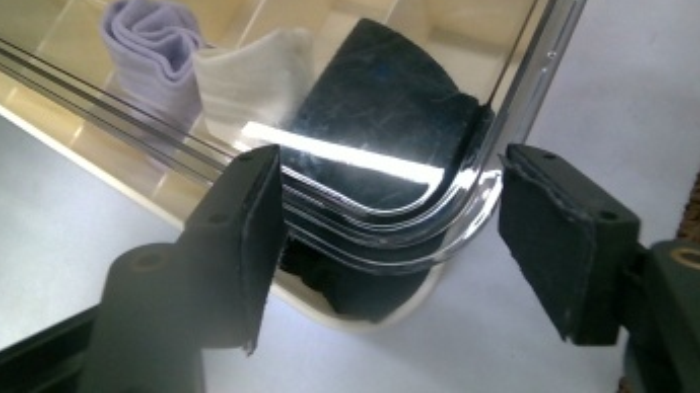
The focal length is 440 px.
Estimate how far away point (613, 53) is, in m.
0.19
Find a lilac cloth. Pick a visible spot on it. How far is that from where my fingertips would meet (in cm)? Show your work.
Where the fingertips would meet: pixel (388, 174), depth ≈ 11.2 cm
Lilac cloth: pixel (151, 31), depth ≈ 17.4 cm
Forward = object depth - fingertip depth = 17.4 - 11.2 = 6.2 cm
Right of the fingertips ≈ -8.9 cm
Down from the fingertips ≈ -5.3 cm
Straight-line distance = sqrt(forward^2 + right^2 + down^2) = sqrt(6.2^2 + (-8.9)^2 + (-5.3)^2) = 12.1 cm
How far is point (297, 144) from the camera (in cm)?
13.7
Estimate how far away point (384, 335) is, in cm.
18.2
